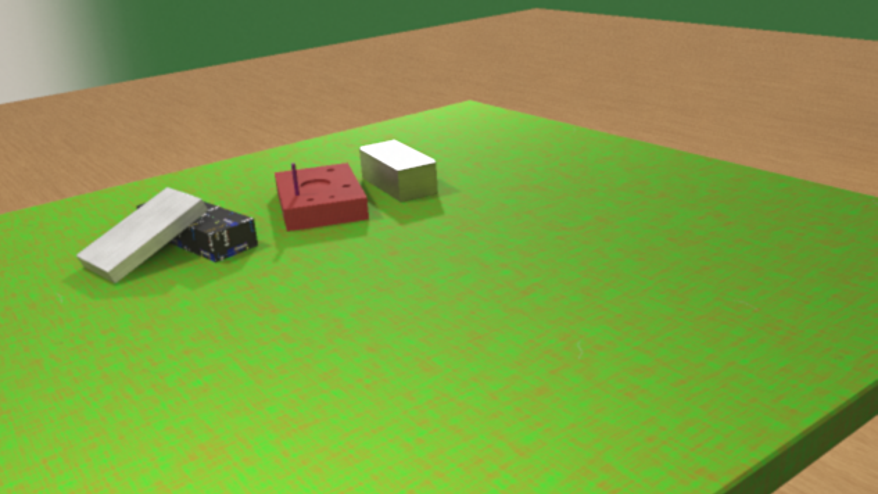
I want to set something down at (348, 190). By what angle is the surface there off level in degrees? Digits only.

0

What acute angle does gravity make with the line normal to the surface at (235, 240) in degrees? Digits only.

90

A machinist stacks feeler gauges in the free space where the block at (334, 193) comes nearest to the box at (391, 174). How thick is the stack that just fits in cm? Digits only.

1.7

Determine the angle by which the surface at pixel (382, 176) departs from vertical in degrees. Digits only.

0

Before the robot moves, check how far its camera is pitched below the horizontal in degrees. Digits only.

23

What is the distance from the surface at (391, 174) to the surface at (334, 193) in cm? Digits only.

6.9

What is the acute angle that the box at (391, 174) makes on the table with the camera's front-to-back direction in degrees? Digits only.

27

